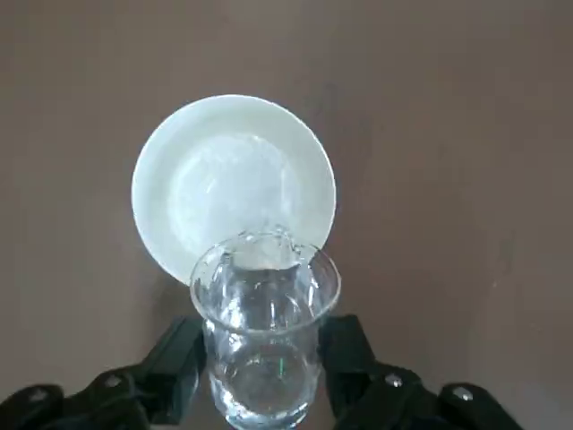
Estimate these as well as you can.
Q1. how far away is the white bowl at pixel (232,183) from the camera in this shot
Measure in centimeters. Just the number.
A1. 24.3

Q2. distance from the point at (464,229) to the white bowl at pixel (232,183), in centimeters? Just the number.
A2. 18.9

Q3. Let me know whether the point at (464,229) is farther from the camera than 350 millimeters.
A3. No

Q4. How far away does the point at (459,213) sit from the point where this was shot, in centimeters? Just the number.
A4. 28.0

